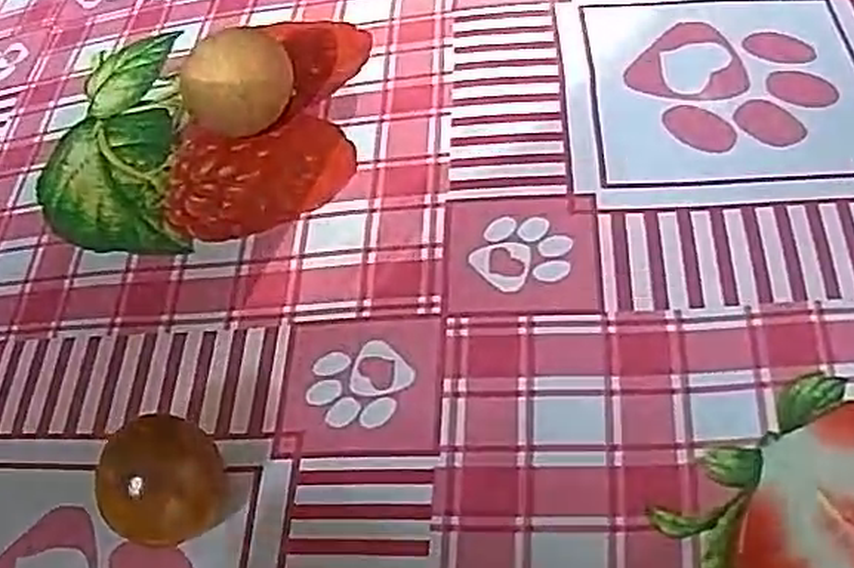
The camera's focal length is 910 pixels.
What is the distance between the camera and the dull tan round fruit at pixel (240, 74) (centimetres)? A rough figure will do.
19
